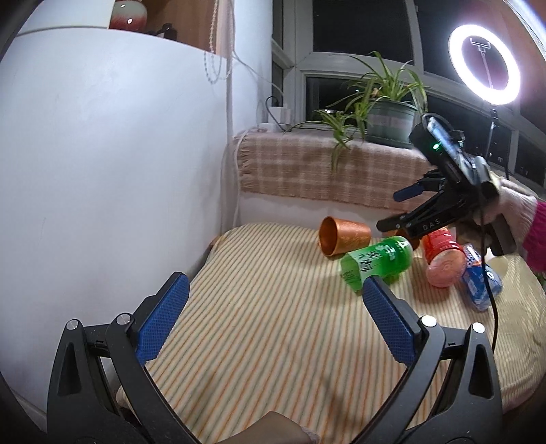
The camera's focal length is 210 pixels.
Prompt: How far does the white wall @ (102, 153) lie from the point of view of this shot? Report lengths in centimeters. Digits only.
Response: 17.7

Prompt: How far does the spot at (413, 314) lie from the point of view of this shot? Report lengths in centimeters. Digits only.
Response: 6.9

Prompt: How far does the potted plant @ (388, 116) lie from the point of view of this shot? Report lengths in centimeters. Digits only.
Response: 41.6

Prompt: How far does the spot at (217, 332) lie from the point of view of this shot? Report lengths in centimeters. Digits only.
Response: 22.7

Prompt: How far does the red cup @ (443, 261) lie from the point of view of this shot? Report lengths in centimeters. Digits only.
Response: 25.0

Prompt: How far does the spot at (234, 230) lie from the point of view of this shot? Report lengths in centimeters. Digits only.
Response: 46.8

